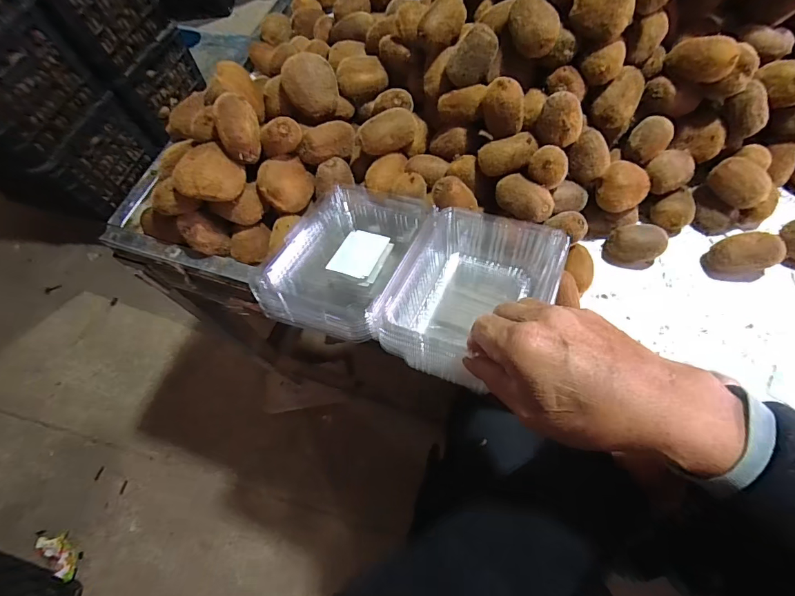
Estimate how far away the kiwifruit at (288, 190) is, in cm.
46.3
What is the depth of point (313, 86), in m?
0.463
